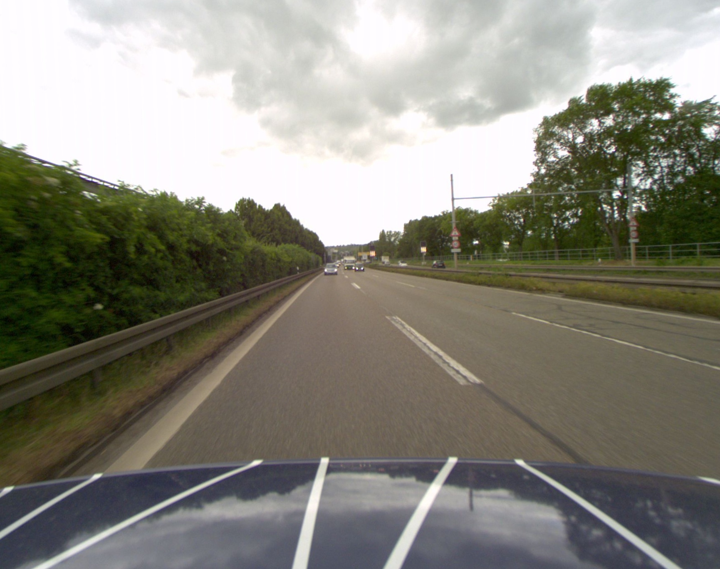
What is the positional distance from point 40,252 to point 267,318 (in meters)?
7.76

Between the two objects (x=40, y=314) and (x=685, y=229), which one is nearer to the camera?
(x=40, y=314)

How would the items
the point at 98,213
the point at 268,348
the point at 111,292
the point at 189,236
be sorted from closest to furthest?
1. the point at 98,213
2. the point at 111,292
3. the point at 268,348
4. the point at 189,236

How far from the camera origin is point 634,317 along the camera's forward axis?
1014cm

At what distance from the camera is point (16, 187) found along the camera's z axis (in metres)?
3.61

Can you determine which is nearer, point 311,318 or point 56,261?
point 56,261

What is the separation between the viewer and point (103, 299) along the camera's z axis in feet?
17.5

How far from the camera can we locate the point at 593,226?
149 feet

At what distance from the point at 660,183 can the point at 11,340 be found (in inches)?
1801

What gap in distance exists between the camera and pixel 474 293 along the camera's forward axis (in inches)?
686

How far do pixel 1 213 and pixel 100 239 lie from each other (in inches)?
71.0

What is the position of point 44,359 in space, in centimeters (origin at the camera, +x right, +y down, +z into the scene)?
(-390, 92, 434)

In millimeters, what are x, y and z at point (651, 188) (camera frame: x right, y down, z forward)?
(27303, -9159, 38341)

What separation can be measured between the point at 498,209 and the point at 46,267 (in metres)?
62.1

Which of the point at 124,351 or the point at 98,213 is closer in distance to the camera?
the point at 124,351

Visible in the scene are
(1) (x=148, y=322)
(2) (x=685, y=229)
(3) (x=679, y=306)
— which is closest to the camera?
(1) (x=148, y=322)

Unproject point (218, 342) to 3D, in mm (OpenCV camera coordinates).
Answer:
(-2854, 1156, 7347)

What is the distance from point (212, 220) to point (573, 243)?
54.7 m

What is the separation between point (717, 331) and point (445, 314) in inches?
216

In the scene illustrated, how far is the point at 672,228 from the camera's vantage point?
35.4 metres

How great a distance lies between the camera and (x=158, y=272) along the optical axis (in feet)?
21.7

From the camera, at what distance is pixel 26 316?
375 cm

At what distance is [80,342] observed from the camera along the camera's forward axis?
4.81 metres
